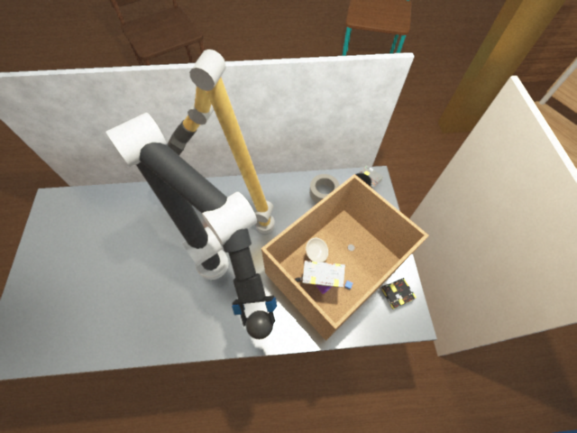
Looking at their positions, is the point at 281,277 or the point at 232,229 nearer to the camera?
the point at 232,229

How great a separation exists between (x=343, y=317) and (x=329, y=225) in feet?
1.451

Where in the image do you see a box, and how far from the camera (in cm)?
(324, 273), 97.0 cm

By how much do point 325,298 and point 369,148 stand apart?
0.738 metres

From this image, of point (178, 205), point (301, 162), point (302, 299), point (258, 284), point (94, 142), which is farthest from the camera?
point (301, 162)

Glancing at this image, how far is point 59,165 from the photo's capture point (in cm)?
138.9

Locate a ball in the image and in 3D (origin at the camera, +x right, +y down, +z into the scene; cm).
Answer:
(259, 325), at (-6.7, 24.7, 73.5)

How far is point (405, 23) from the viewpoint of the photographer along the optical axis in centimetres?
222.3

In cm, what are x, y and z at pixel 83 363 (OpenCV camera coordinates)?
(-62.8, 44.8, 99.0)

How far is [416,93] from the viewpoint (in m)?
2.558

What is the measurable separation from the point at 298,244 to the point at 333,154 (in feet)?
1.767

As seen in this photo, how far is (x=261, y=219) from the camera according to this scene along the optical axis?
1.121 meters

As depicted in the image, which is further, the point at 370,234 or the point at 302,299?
the point at 370,234

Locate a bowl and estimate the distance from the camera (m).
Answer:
(316, 250), 1.112 m

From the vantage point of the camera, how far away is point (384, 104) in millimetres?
1246

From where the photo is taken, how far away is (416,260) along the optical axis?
1797mm

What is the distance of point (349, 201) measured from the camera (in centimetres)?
118.5

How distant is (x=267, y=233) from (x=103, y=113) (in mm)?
733

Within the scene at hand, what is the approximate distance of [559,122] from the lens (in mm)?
1791

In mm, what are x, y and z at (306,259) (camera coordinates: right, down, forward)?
(66, 153, 1156)
